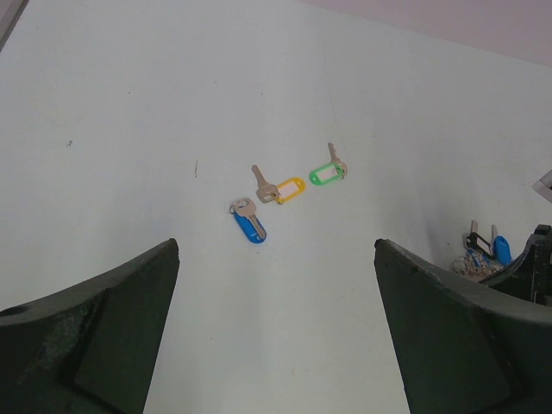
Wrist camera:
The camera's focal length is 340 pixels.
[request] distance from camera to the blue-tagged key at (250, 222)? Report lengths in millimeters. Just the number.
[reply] 378
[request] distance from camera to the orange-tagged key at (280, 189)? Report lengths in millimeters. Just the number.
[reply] 411
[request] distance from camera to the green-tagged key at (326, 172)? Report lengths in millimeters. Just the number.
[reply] 439
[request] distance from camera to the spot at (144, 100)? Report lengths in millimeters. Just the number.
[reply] 420
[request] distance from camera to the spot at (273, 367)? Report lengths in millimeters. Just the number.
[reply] 320
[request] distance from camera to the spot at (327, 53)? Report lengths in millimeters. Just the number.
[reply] 551
